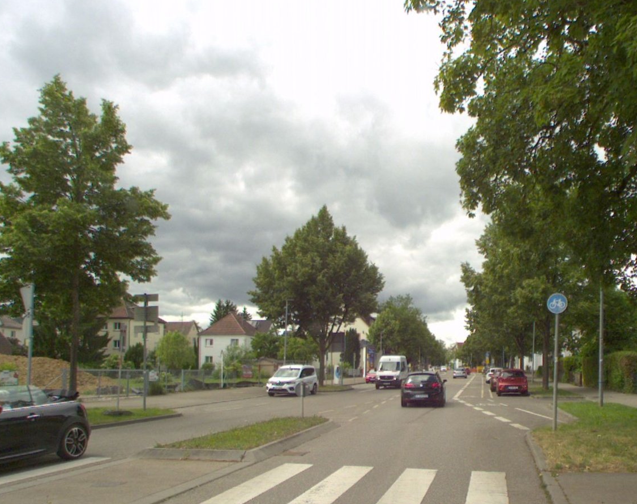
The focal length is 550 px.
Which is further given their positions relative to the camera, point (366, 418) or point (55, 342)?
point (55, 342)

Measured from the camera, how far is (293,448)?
10.2 m

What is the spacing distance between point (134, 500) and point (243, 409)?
15182 mm

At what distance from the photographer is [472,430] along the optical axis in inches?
484

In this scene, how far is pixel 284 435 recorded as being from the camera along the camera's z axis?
36.3 ft

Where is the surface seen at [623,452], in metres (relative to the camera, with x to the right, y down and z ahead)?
(4.85, 3.07, 7.87)

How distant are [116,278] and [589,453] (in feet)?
49.7

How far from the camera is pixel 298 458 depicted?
29.1 ft

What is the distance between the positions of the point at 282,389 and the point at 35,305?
52.7 feet

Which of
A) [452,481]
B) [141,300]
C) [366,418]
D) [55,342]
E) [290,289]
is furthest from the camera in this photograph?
[55,342]

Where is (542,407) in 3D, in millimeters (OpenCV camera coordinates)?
(8555, 5714, 19472)

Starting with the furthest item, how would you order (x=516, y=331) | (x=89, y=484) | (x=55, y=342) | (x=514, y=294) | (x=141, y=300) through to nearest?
(x=55, y=342)
(x=516, y=331)
(x=514, y=294)
(x=141, y=300)
(x=89, y=484)

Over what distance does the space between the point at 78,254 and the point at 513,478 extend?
1464 centimetres

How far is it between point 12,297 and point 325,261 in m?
24.9

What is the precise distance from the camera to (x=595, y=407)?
16.4 meters

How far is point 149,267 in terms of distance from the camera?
18.8 metres

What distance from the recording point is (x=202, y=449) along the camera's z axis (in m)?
9.35

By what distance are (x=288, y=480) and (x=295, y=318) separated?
33.5m

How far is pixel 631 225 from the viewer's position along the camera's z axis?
13915mm

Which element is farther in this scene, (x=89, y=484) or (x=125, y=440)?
(x=125, y=440)

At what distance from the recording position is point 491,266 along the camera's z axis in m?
29.8

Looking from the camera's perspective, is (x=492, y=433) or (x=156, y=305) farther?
(x=156, y=305)

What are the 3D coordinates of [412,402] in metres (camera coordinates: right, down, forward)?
(3.65, 5.67, 20.36)
